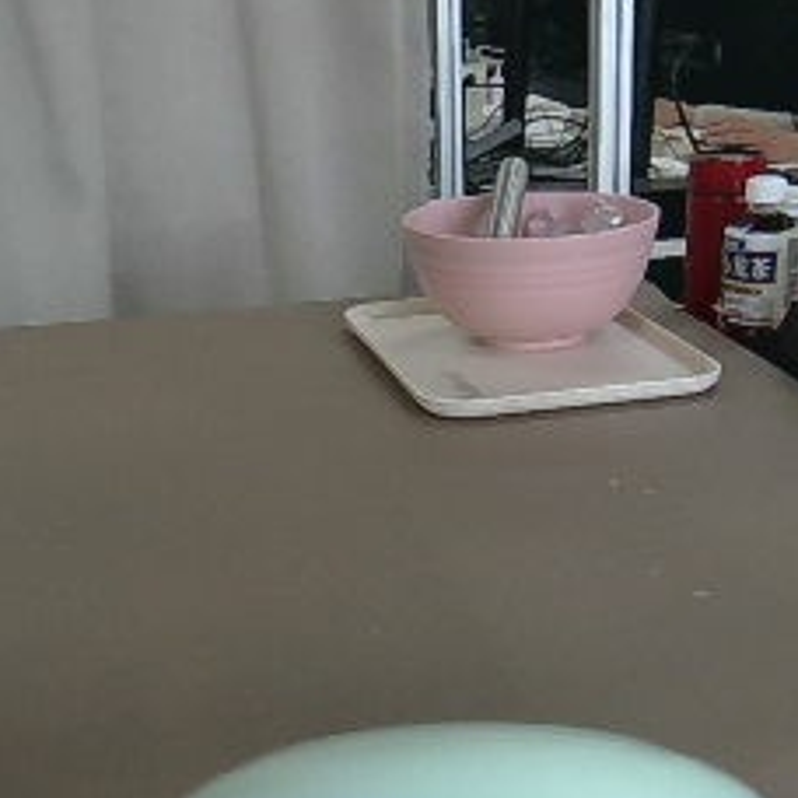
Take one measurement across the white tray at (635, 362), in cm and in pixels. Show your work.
True size: about 25.8 cm
Edges: (377, 354), (720, 371)
Size in pixels = sqrt((720 - 377)^2 + (371 - 354)^2) = 343 px
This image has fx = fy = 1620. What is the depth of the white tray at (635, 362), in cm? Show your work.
Depth = focal length * true size / size in pixels = 1620 * 25.8 / 343 = 121.9 cm
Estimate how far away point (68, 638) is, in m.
0.79
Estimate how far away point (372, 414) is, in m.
1.12
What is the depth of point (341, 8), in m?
1.90
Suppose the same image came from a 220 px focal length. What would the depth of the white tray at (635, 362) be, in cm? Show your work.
Depth = focal length * true size / size in pixels = 220 * 25.8 / 343 = 16.5 cm
